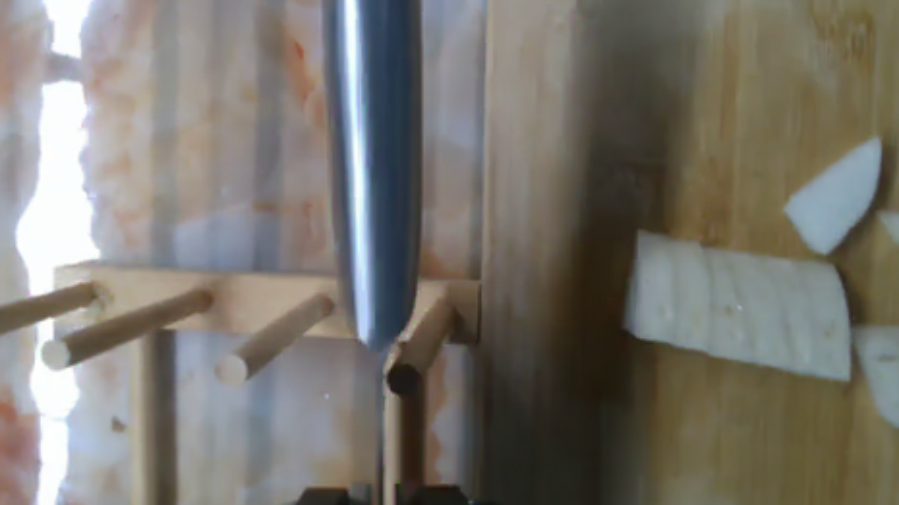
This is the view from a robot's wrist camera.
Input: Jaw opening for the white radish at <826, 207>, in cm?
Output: 1.8 cm
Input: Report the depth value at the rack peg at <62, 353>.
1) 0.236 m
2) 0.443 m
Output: 1
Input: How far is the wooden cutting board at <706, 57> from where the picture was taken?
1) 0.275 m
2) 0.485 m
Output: 1
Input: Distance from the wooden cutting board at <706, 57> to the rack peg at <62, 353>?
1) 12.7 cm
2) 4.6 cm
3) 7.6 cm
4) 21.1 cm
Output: 4
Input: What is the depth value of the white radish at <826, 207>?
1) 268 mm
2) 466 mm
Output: 1
